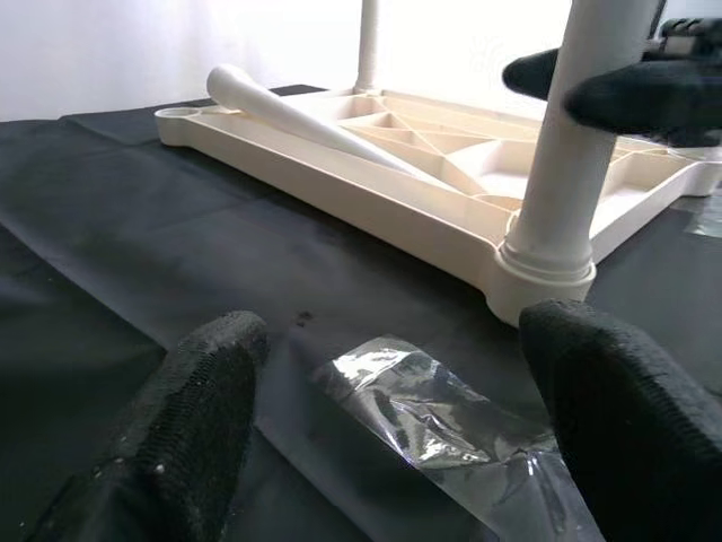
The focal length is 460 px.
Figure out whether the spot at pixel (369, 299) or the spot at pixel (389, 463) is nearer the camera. the spot at pixel (389, 463)
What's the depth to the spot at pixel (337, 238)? 35.4cm
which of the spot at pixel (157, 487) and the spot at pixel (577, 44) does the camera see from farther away the spot at pixel (577, 44)
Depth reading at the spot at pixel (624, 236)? 37.1cm
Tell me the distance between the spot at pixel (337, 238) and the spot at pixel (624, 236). 23.0cm
